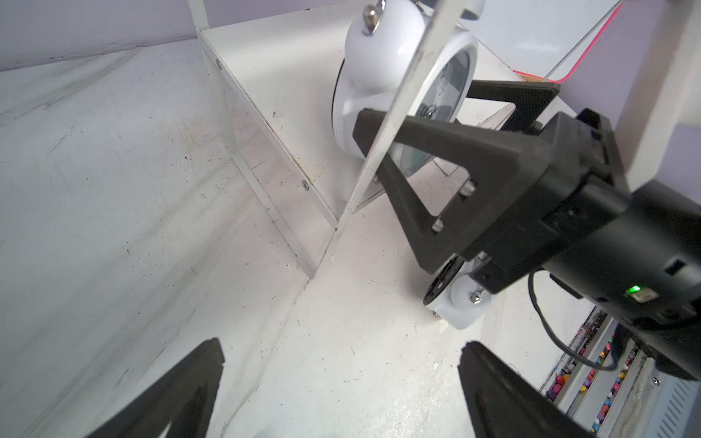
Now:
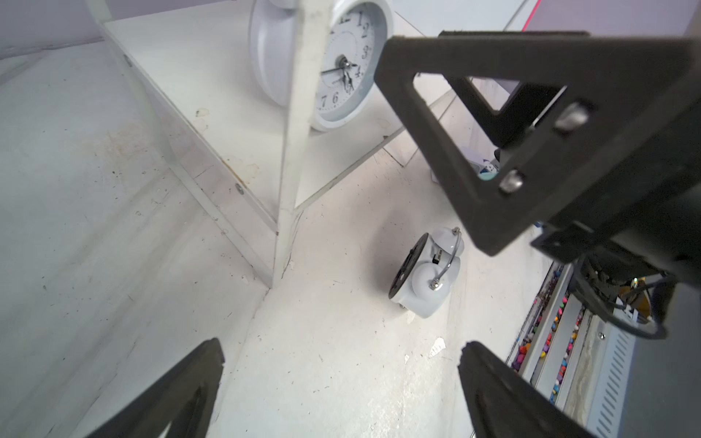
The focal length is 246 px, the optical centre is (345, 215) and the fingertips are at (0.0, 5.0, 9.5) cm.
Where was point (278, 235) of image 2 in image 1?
[336, 231]
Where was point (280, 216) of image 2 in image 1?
[344, 214]
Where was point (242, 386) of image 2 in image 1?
[280, 364]
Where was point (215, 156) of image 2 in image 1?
[287, 154]
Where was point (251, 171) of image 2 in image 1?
[317, 170]
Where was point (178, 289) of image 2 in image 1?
[232, 268]
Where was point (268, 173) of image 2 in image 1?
[332, 174]
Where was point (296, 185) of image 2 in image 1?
[366, 189]
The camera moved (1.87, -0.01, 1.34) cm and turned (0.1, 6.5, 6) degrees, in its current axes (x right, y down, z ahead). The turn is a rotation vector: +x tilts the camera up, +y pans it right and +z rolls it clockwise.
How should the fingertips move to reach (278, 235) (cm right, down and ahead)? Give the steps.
Match in image 1: (336, 231)
Lens distortion: small
Corrected for the turn = (336, 231) rotated by (-0.1, -6.5, -6) degrees = (310, 234)
Disparity in x = 310 - 278 = 32 px
Pixels from centre = 310 - 345 = -35 px
Depth = (focal length * move right - pixels from centre * move ahead) / disparity = (246 * 1.87 - (-35) * 1.34) / 32 = (460.02 - (-46.9)) / 32 = 506.92 / 32 = 15.8 cm
Right of the camera = (x - centre x) * depth / focal length = (278 - 345) * 15.8 / 246 = -4.3 cm
Down from the camera = (y - centre y) * depth / focal length = (235 - 215) * 15.8 / 246 = 1.3 cm
Offset = (right, down, depth) - fingertips = (-4.3, 1.3, 15.8) - (0.0, 5.0, 9.5) = (-4.3, -3.7, 6.3) cm
Between the fingers? no
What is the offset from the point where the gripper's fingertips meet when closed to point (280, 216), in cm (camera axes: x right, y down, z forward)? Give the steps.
Match in image 1: (344, 214)
Lens distortion: small
Corrected for the turn = (344, 214) rotated by (-0.1, -6.5, -6) degrees = (316, 216)
Disparity in x = 316 - 280 = 36 px
Pixels from centre = 316 - 345 = -29 px
Depth = (focal length * move right - pixels from centre * move ahead) / disparity = (246 * 1.87 - (-29) * 1.34) / 36 = (460.02 - (-38.86)) / 36 = 498.88 / 36 = 13.9 cm
Right of the camera = (x - centre x) * depth / focal length = (280 - 345) * 13.9 / 246 = -3.7 cm
Down from the camera = (y - centre y) * depth / focal length = (216 - 215) * 13.9 / 246 = 0.1 cm
Offset = (right, down, depth) - fingertips = (-3.7, 0.1, 13.9) - (0.0, 5.0, 9.5) = (-3.7, -4.9, 4.4) cm
Between the fingers? no
